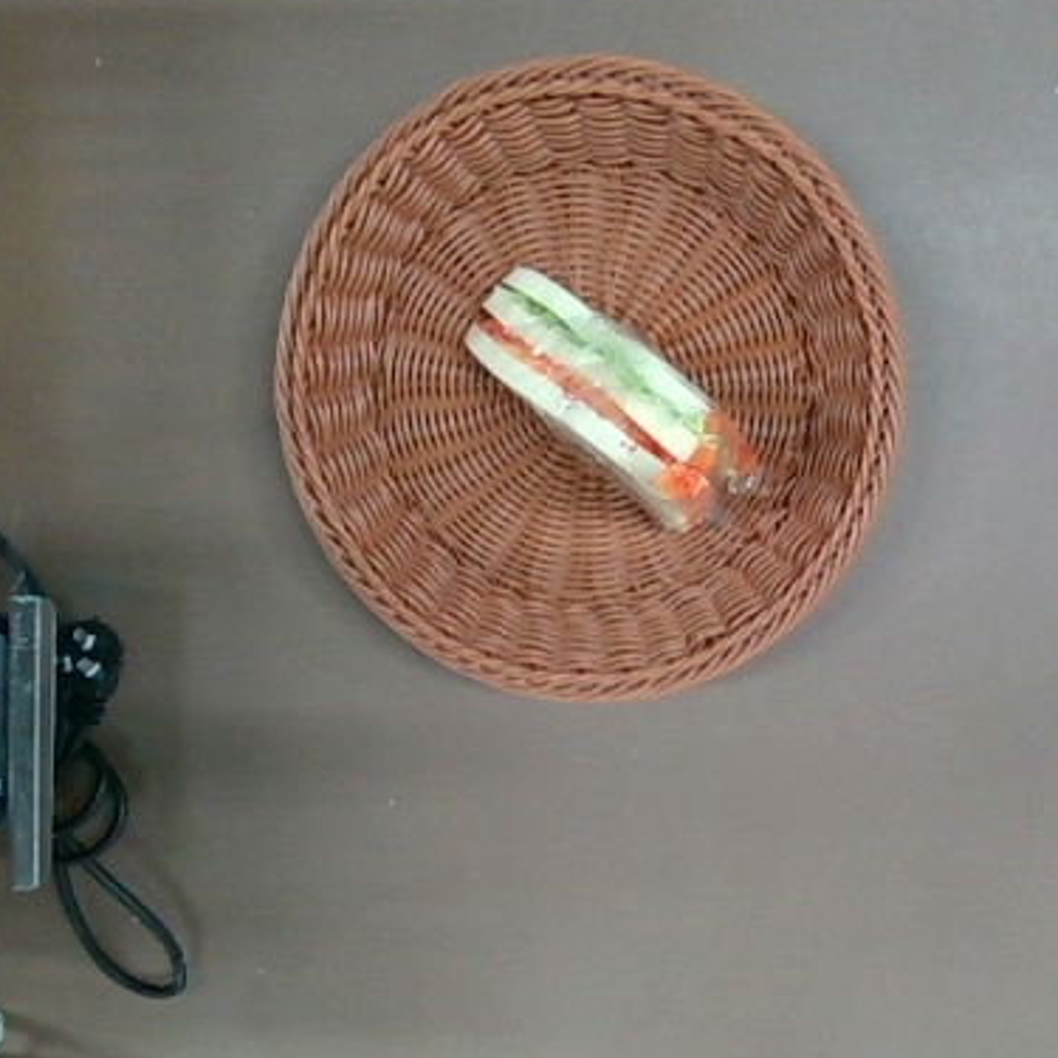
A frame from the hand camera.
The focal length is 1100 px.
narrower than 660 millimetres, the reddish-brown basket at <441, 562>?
Yep.
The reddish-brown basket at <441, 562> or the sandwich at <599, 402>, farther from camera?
reddish-brown basket
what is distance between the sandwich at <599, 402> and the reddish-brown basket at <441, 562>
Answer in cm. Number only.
14.7
